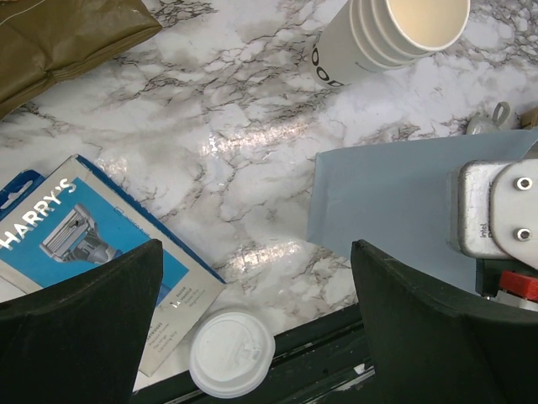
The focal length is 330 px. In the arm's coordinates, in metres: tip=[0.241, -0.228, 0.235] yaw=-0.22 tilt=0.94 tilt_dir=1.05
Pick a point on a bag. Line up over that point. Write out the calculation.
Bag: pixel (53, 39)
Spot straight below the gripper: (190, 224)
Gap right in the image ≈ -0.115 m
Gap up in the image ≈ 0.153 m
Image right, in the arm's axes = (cos(yaw), sin(yaw)) = (cos(-0.22), sin(-0.22)) = (0.976, -0.218)
Image up, in the arm's axes = (-sin(yaw), cos(yaw)) = (0.218, 0.976)
Move = gap right × image right + gap up × image up = -0.115 × (0.976, -0.218) + 0.153 × (0.218, 0.976) = (-0.079, 0.174) m
Target = tip + move = (0.241, -0.228) + (-0.079, 0.174) = (0.162, -0.054) m
Distance to move = √((-0.079)² + 0.174²) = 0.191 m
Lined up before the move (within 0.02 m)? 0.191 ≥ 0.02, so no
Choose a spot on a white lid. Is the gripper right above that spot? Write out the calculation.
White lid: pixel (232, 347)
Spot straight below the gripper: (190, 224)
Gap right in the image ≈ 0.042 m
Gap up in the image ≈ -0.135 m
Image right, in the arm's axes = (cos(yaw), sin(yaw)) = (cos(-0.22), sin(-0.22)) = (0.976, -0.218)
Image up, in the arm's axes = (-sin(yaw), cos(yaw)) = (0.218, 0.976)
Move = gap right × image right + gap up × image up = 0.042 × (0.976, -0.218) + (-0.135) × (0.218, 0.976) = (0.012, -0.141) m
Target = tip + move = (0.241, -0.228) + (0.012, -0.141) = (0.253, -0.369) m
Distance to move = √(0.012² + (-0.141)²) = 0.142 m
Lined up (within 0.02 m)? 0.142 ≥ 0.02, so no
